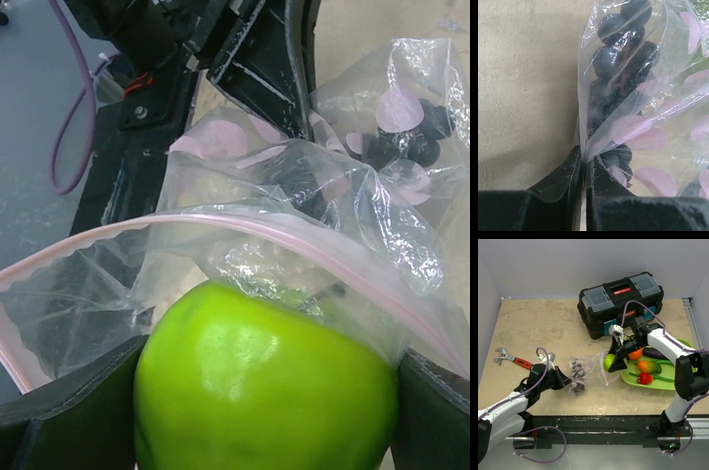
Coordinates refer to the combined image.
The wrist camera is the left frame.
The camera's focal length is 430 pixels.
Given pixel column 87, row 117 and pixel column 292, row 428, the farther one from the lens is pixel column 87, row 117.
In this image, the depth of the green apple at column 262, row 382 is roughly 9.7 centimetres.
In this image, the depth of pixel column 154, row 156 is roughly 44.8 centimetres.
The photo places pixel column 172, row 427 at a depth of 10.3 centimetres.
